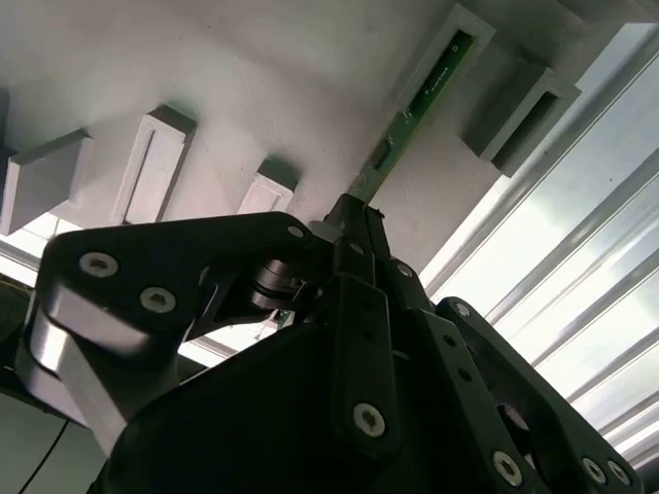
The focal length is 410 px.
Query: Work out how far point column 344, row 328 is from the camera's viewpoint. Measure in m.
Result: ~0.083 meters
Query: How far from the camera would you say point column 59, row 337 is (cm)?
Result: ~7.1 centimeters
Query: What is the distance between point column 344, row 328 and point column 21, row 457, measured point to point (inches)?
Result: ~62.5 inches
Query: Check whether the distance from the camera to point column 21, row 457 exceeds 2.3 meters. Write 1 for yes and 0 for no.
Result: 0
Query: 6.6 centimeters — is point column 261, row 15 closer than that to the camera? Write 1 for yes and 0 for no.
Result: 0
